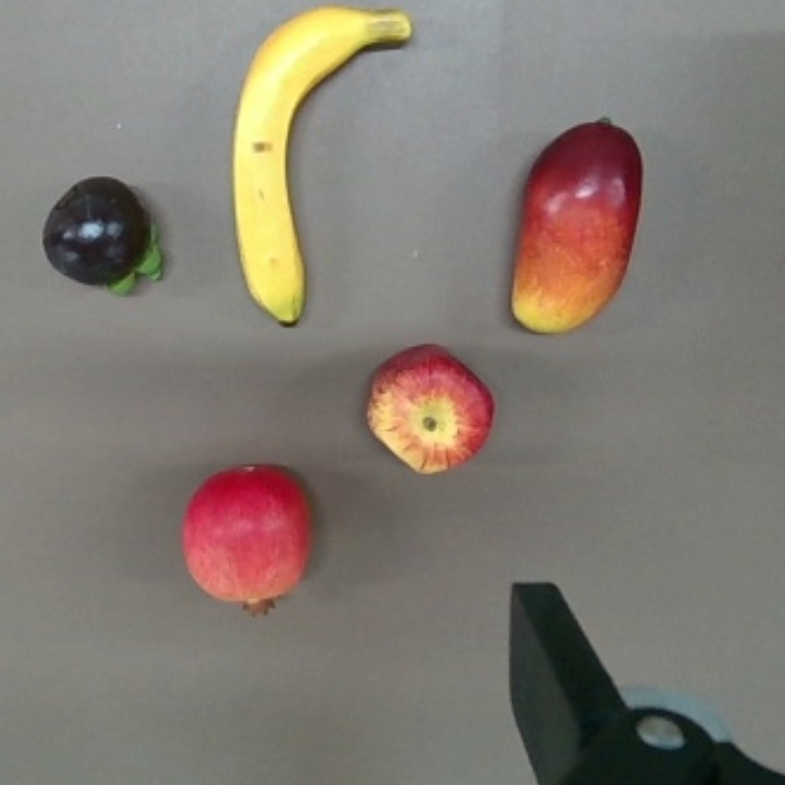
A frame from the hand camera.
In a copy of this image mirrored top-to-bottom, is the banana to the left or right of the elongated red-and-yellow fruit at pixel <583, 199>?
Left
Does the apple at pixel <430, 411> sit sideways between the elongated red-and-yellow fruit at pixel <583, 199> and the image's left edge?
Yes
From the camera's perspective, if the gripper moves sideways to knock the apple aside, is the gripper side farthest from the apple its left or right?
Left
